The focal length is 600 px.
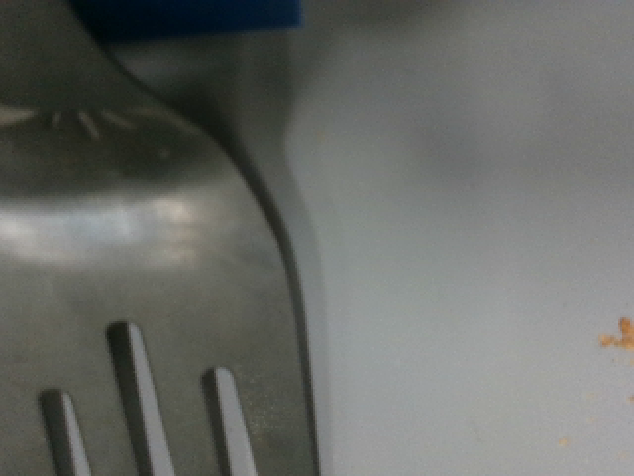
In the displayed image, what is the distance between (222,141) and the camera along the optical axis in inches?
2.91

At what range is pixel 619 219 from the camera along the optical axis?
80mm

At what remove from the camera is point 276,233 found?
76 mm

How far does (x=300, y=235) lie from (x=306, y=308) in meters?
0.010

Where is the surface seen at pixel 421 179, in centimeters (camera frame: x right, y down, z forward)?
(1.2, -0.7, 7.7)

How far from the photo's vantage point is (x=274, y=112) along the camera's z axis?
0.074 meters

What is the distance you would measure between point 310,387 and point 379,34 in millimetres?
47

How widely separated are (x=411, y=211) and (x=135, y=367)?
41mm

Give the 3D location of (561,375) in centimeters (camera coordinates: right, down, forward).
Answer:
(3.3, 2.0, 8.6)

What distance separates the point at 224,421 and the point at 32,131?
4.4 centimetres

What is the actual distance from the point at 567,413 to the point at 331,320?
37 millimetres

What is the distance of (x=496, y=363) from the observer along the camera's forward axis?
85 mm

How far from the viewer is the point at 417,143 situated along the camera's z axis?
0.076m

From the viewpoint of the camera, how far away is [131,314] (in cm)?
7.6

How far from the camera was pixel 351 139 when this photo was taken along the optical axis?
0.075m

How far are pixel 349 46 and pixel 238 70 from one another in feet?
0.044

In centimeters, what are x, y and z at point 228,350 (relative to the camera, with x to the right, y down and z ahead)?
(-1.3, 1.5, 7.9)

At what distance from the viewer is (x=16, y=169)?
2.80 inches
